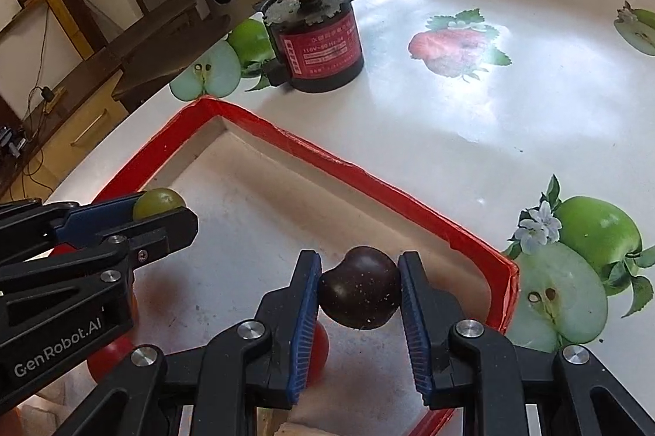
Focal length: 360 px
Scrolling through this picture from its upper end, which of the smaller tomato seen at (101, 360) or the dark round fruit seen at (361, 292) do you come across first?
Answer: the dark round fruit
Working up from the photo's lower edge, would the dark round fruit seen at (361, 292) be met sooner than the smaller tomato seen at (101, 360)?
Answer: no
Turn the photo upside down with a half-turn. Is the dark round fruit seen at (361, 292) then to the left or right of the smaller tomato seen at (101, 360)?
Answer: left
